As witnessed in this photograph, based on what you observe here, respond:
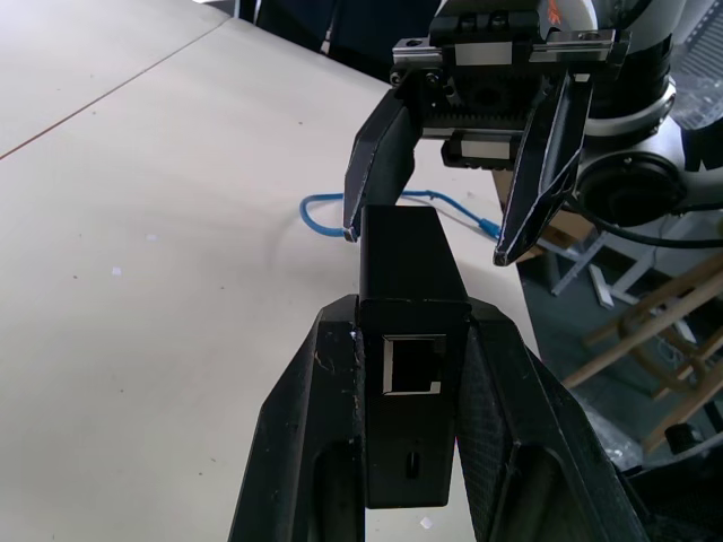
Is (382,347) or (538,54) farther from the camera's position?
(538,54)

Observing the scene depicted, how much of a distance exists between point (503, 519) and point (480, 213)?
0.408 metres

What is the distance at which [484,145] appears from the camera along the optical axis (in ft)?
0.575

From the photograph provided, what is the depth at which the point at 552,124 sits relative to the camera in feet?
0.403

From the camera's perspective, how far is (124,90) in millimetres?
386

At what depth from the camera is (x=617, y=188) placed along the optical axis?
0.904ft

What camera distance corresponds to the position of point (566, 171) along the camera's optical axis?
11.9cm

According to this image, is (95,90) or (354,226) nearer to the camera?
(354,226)

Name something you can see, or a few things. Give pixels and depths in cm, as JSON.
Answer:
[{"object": "box", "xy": [407, 259], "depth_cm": 9.2}]

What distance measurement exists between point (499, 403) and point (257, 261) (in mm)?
244

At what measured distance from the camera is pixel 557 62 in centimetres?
13.7

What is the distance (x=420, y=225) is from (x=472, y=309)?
0.101 feet

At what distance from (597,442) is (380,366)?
0.036 meters

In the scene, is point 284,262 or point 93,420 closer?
point 93,420

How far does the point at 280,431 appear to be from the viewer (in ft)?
0.206

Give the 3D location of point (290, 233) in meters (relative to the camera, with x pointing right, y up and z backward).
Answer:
(-0.051, 0.029, -0.323)

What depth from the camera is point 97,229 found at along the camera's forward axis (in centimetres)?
26.1

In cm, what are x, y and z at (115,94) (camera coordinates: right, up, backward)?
(-20.9, 15.3, -37.6)
